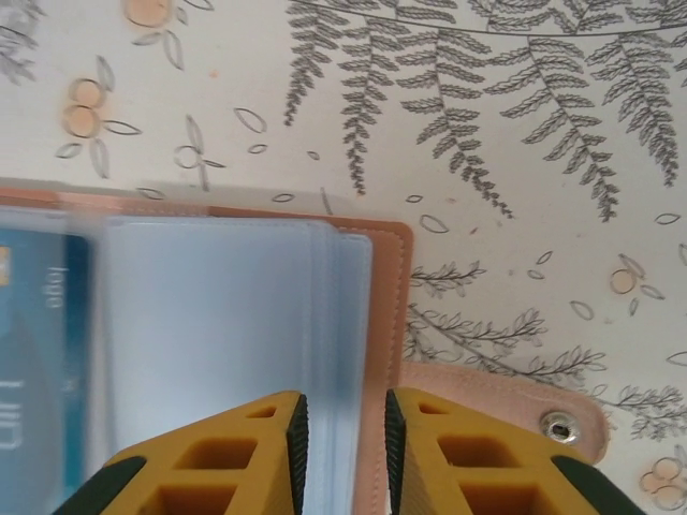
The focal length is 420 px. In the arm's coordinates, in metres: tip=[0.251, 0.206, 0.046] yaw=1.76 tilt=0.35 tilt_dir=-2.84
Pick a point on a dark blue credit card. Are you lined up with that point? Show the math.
Dark blue credit card: at (44, 265)
Where the gripper would land: (351, 364)
Error right in the image: about -0.085 m
Error up in the image: about 0.030 m
Image right, in the arm's axes = (cos(yaw), sin(yaw)) = (cos(1.76), sin(1.76)) = (-0.188, 0.982)
Image up, in the arm's axes = (-sin(yaw), cos(yaw)) = (-0.982, -0.188)
Move = error right * image right + error up * image up = -0.085 * (-0.188, 0.982) + 0.030 * (-0.982, -0.188) = (-0.013, -0.089) m
Goal = tip + move = (0.251, 0.206) + (-0.013, -0.089) = (0.238, 0.117) m
Length of the move = sqrt((-0.013)^2 + (-0.089)^2) = 0.090 m
Lined up (within 0.02 m)? 0.090 >= 0.02, so no
